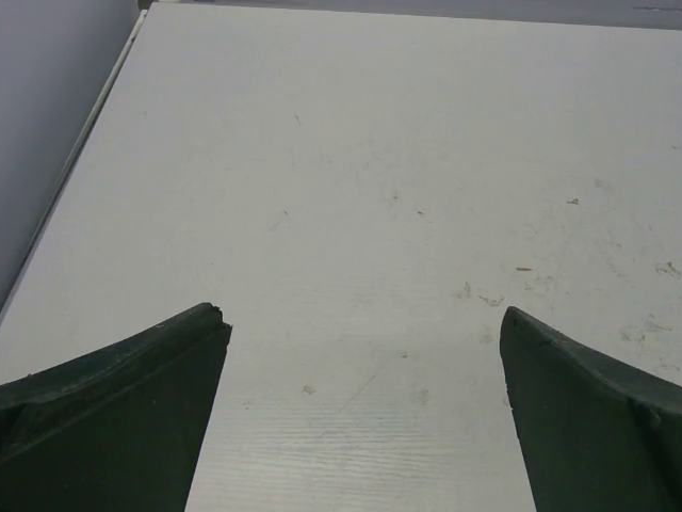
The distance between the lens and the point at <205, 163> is 431 mm.
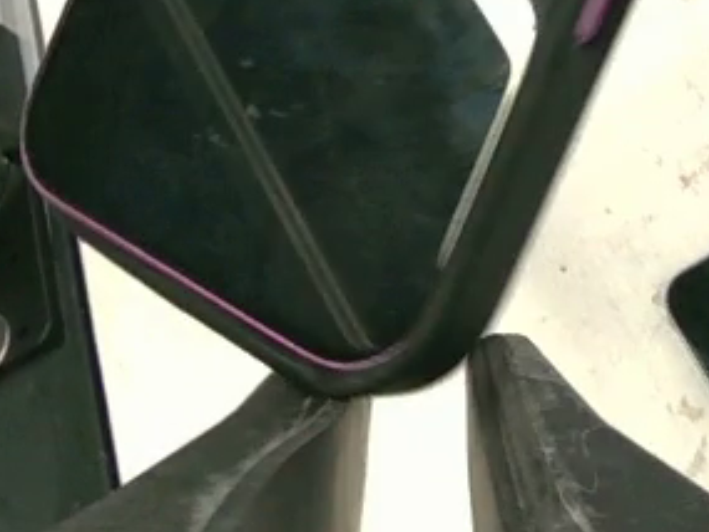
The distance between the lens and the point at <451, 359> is 113 mm.
